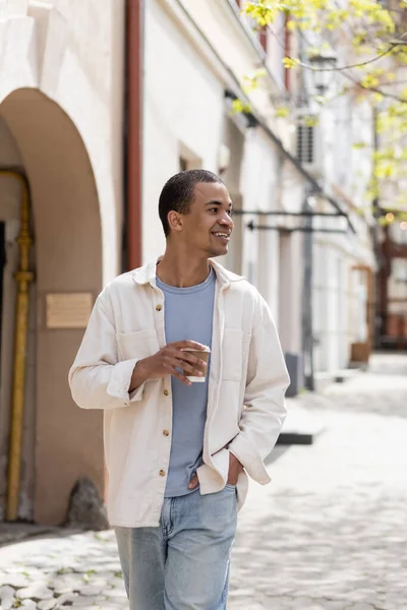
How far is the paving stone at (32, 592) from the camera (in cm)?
537.5
